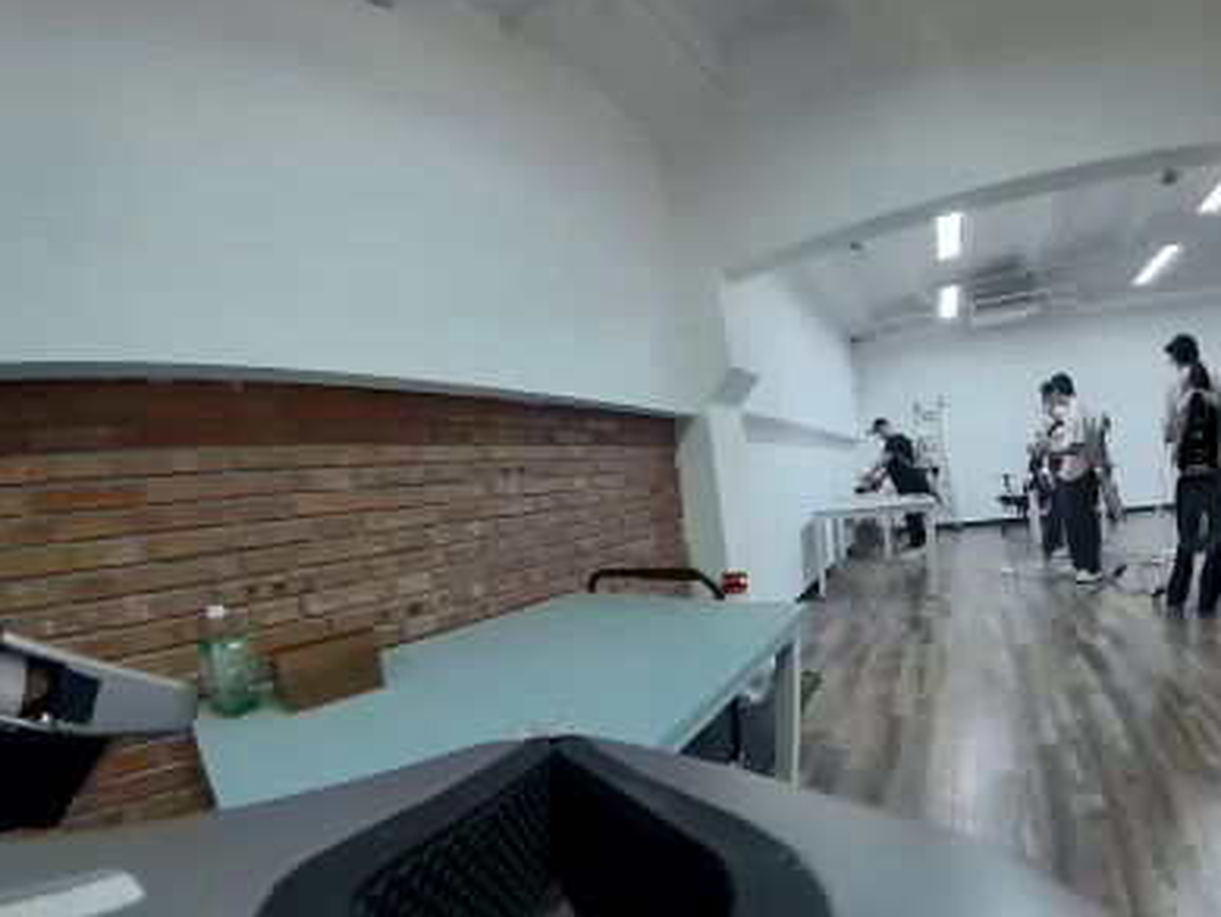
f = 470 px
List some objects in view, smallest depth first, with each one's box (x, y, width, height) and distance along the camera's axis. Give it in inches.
green plastic bottle: [201, 603, 60, 113], 28.4 in
brown cardboard box: [273, 631, 113, 82], 30.2 in
white table: [195, 594, 612, 213], 33.8 in
white table: [813, 493, 126, 104], 164.6 in

